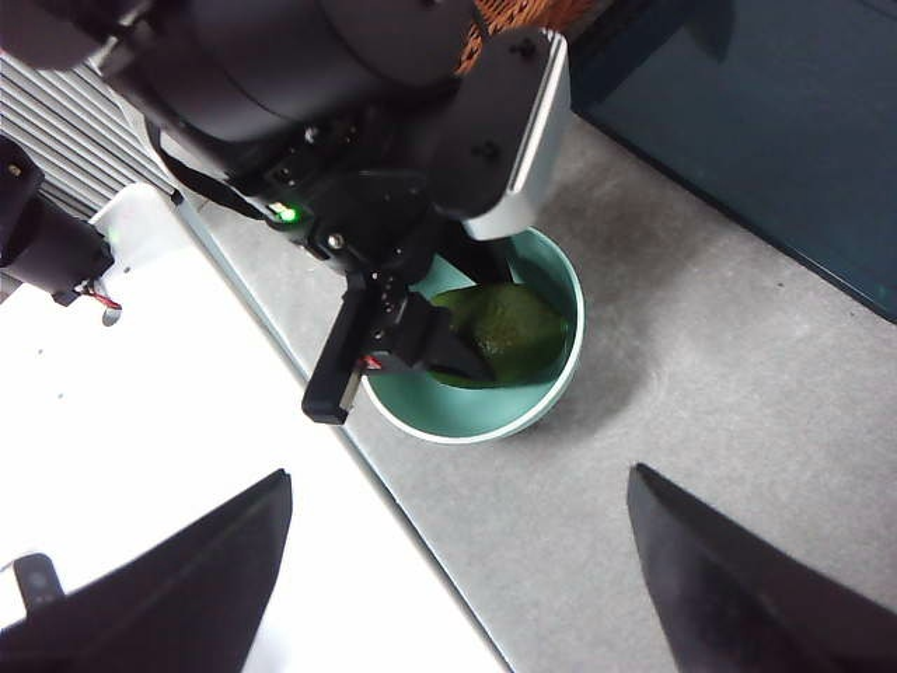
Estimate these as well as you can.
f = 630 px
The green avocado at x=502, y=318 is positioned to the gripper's right.
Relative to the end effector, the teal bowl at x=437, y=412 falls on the left.
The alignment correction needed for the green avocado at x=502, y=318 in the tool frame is 2.0 cm to the right and 3.1 cm down.
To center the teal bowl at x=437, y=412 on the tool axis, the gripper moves 1.2 cm to the left and 8.9 cm down.
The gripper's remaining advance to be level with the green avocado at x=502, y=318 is 18.2 cm.
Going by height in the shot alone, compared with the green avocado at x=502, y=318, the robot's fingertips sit lower.
